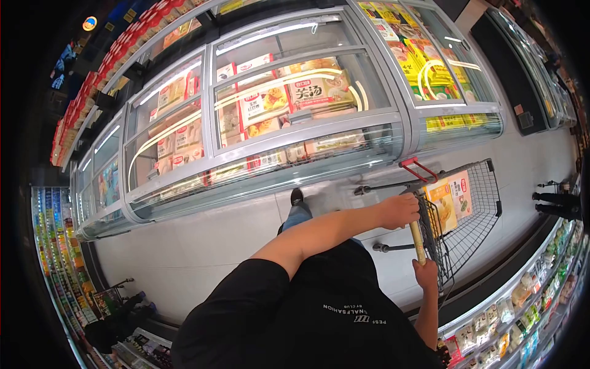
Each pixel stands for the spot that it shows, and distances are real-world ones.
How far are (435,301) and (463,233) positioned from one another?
0.743 m

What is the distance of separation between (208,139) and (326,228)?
57.4 cm

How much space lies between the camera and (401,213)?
44.7 centimetres

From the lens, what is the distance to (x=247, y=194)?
1052 mm

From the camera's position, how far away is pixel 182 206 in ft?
3.306

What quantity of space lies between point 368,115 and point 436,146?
0.516 m

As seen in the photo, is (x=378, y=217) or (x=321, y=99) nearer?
(x=378, y=217)

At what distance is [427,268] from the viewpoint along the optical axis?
465 mm

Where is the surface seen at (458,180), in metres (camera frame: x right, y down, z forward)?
(0.910, -0.065, 0.876)

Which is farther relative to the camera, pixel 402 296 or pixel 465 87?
pixel 402 296

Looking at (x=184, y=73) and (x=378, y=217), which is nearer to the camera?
(x=378, y=217)

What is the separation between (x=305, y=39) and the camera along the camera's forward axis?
774mm

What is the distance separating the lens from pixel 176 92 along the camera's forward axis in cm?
71.4

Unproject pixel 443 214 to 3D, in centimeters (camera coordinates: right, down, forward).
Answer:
(74.3, 12.8, 84.0)

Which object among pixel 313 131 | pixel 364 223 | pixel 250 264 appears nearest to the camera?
pixel 250 264

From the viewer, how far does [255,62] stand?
0.813 m

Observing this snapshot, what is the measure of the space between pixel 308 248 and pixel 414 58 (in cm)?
112.5

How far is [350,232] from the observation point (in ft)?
1.292

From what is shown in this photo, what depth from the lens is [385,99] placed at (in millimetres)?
612

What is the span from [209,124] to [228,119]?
0.281m

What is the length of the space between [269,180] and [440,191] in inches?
36.16

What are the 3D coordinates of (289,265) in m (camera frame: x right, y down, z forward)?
(-0.032, 0.119, 0.286)

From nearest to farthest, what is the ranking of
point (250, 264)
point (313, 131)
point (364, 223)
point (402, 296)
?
1. point (250, 264)
2. point (364, 223)
3. point (313, 131)
4. point (402, 296)
